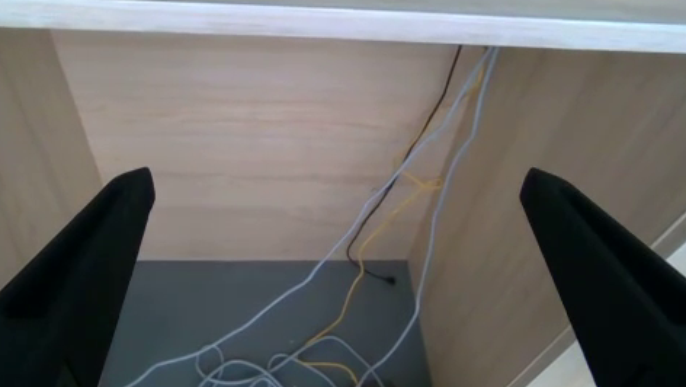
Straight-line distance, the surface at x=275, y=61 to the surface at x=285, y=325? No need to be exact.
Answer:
0.62 metres
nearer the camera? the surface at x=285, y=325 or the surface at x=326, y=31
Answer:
the surface at x=326, y=31
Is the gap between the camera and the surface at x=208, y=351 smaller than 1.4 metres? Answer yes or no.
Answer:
yes
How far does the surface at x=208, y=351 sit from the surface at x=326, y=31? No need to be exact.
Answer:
0.98 metres
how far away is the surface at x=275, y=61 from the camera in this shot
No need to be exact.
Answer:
0.84 metres
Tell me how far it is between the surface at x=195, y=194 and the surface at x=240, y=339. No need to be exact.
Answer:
0.35 metres
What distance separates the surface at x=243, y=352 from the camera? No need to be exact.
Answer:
1.09 metres
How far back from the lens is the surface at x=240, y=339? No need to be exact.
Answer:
1.11 metres
